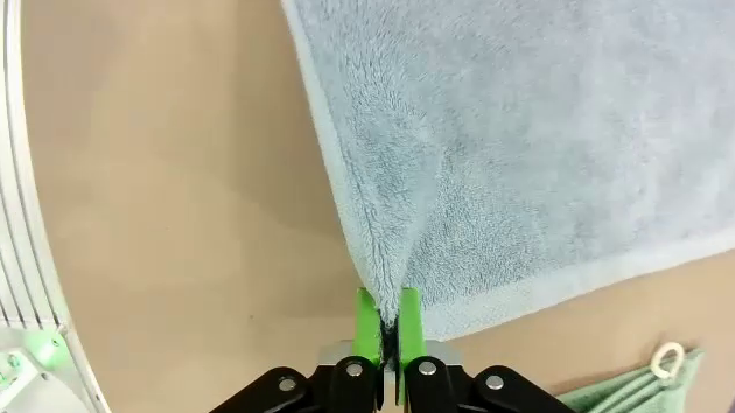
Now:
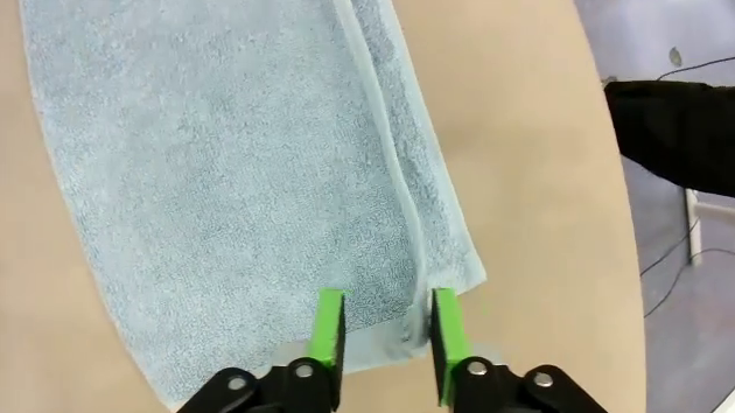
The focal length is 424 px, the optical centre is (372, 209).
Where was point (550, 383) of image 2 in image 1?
on the gripper
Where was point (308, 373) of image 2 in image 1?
on the gripper
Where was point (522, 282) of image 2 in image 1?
out of view
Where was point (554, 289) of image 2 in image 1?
out of view
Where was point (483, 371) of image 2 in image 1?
on the gripper
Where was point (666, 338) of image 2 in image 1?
hidden
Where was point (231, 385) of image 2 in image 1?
on the gripper
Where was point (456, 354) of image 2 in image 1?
on the gripper
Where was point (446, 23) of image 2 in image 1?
out of view
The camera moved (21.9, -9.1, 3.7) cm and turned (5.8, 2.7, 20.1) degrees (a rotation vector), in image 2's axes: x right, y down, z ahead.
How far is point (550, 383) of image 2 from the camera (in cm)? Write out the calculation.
In image 1: it moves with the camera, so can't triangulate
Estimated depth ≈ 9.2 cm
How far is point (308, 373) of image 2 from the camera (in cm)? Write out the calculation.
In image 1: it moves with the camera, so can't triangulate
Estimated depth ≈ 10.0 cm
